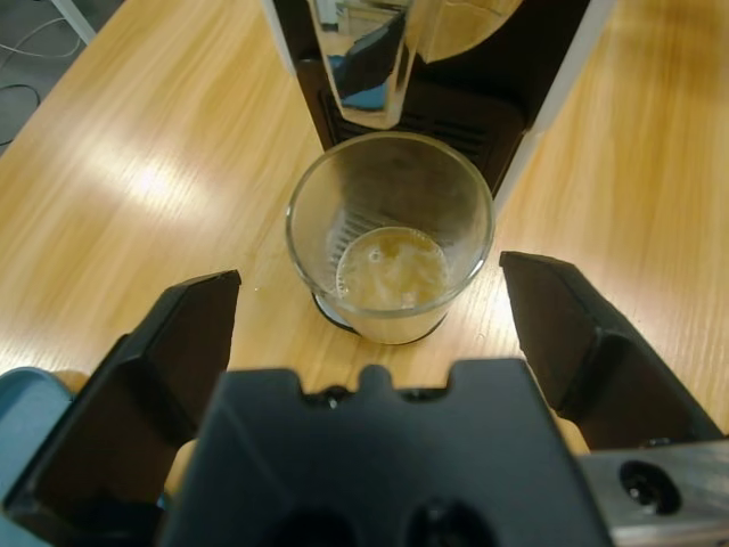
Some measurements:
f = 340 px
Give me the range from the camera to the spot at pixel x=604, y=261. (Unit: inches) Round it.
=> 9
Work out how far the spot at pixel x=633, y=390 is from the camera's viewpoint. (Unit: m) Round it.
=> 0.07
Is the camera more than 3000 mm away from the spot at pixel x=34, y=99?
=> No.
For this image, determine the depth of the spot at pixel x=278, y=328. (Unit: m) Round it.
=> 0.22
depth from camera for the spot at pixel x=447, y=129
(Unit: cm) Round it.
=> 13
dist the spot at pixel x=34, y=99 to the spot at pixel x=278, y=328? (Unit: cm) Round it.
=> 201
